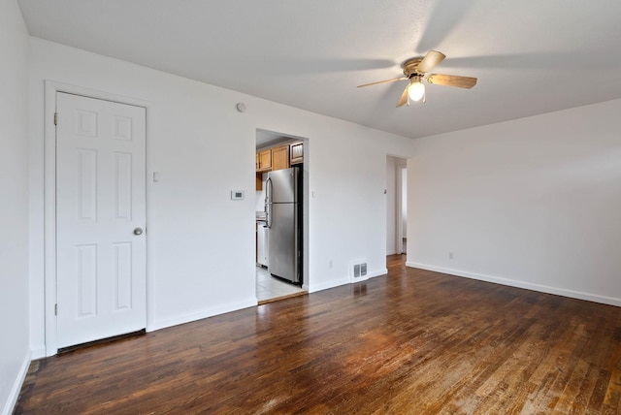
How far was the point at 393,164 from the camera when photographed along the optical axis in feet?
23.2

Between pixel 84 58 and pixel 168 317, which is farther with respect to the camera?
pixel 168 317

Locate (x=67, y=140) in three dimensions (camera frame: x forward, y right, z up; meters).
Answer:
(2.36, -1.99, 0.55)

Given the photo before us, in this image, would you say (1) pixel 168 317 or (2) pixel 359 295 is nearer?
(1) pixel 168 317

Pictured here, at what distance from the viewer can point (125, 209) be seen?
8.59 feet

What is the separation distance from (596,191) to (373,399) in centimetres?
399

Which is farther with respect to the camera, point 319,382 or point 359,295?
point 359,295

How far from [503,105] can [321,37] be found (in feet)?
9.14

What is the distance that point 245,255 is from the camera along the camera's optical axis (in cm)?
340

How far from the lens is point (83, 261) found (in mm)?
2441

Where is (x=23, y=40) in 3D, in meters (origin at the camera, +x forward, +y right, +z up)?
(2.05, -2.04, 1.19)

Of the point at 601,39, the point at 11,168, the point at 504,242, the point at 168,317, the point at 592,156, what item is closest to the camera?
the point at 11,168

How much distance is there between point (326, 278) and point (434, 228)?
2.42 m

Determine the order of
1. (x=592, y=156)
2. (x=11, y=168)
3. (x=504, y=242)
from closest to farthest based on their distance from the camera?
(x=11, y=168), (x=592, y=156), (x=504, y=242)

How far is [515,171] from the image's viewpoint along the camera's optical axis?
14.2ft

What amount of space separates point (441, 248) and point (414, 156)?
71.1 inches

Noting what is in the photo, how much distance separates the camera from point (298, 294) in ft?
12.8

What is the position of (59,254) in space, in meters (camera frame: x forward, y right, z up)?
(2.34, -2.04, -0.38)

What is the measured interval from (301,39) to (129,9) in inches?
46.4

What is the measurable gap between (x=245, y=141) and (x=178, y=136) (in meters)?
0.73

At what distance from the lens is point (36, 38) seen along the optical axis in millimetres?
2236

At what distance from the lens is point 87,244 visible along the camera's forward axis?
246cm

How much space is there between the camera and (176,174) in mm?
2889
